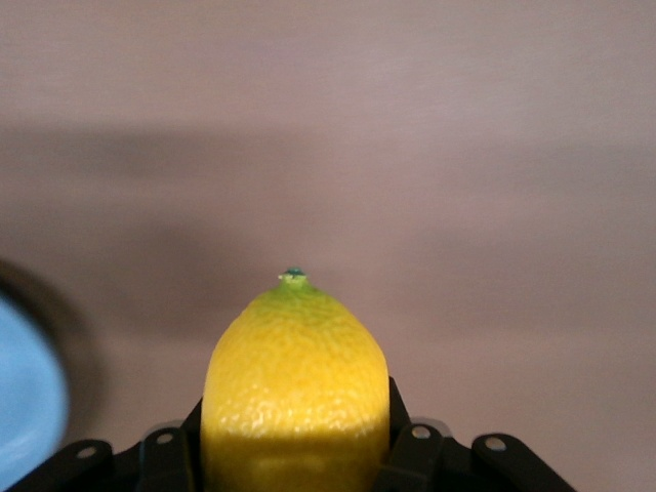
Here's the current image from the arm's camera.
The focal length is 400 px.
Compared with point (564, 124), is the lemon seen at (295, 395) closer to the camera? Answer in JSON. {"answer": true}
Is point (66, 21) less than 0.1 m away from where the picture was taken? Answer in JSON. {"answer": false}
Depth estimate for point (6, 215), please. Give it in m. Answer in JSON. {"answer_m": 0.26}
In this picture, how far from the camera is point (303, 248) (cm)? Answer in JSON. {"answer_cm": 28}
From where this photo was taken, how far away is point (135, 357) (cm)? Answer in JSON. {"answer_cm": 30}
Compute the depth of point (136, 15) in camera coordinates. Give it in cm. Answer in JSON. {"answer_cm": 23}
